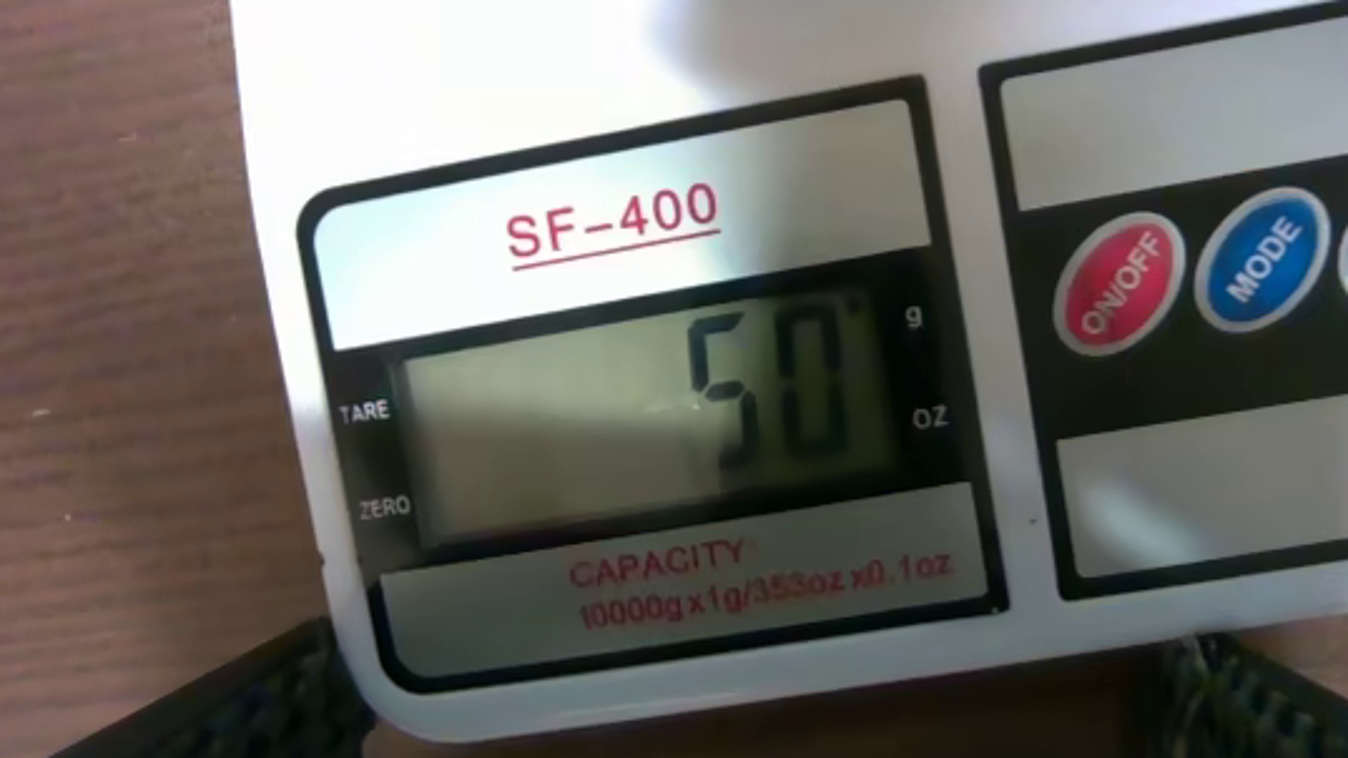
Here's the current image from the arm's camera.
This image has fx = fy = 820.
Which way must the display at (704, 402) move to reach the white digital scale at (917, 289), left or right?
Right
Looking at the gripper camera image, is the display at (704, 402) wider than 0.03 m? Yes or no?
No
